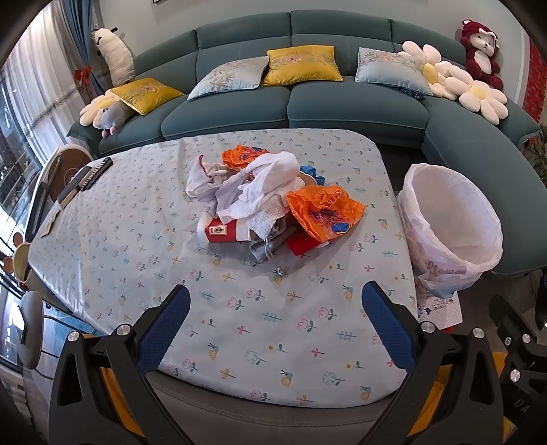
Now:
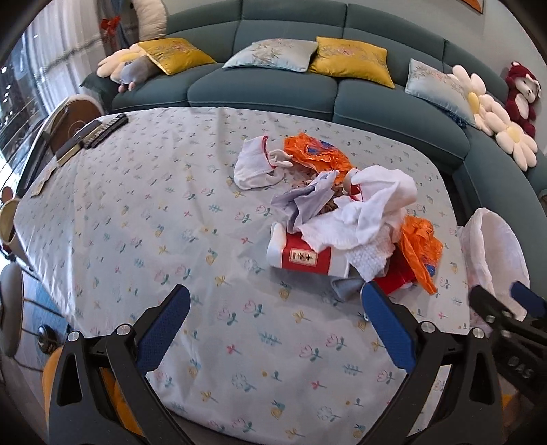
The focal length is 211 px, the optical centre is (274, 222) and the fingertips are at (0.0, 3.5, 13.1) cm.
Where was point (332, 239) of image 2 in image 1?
[237, 214]
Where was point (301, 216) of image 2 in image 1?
[222, 205]
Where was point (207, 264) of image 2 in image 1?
[167, 251]
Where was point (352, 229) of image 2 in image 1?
[248, 203]
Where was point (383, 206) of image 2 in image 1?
[263, 181]
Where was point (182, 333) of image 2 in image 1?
[152, 299]
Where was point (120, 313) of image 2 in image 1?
[115, 297]
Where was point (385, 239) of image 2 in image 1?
[273, 205]
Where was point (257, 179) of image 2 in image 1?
[201, 187]
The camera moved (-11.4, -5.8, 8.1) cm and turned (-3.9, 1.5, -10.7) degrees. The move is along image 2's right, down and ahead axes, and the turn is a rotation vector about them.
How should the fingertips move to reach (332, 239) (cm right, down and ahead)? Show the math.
In image 1: (237, 214)
Lens distortion: small
Without the rotation = (237, 214) rotated by (3.9, -1.5, 10.7) degrees = (235, 192)
Shift in x = 235 - 332 = -97 px
Pixels from centre = 235 - 274 = -39 px
Depth = (focal length × move right - pixels from centre × move ahead) / shift = (211 × (-11.4) - (-39) × 8.1) / (-97) = (-2405.4 - (-315.9)) / (-97) = -2089.5 / (-97) = 21.5 cm
Right of the camera ≈ 6.1 cm
Down from the camera ≈ 1.8 cm
Offset = (right, down, depth) - fingertips = (6.1, 1.8, 21.5) - (0.0, 3.5, 13.1) = (6.1, -1.7, 8.4) cm
Between the fingers? no
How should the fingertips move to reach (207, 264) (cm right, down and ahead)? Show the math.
In image 1: (167, 251)
Lens distortion: too large to triangulate
Depth by eye ≈ 24.5 cm
Right of the camera ≈ -8.2 cm
Down from the camera ≈ 5.2 cm
Offset = (right, down, depth) - fingertips = (-8.2, 5.2, 24.5) - (0.0, 3.5, 13.1) = (-8.2, 1.7, 11.4) cm
Between the fingers? no
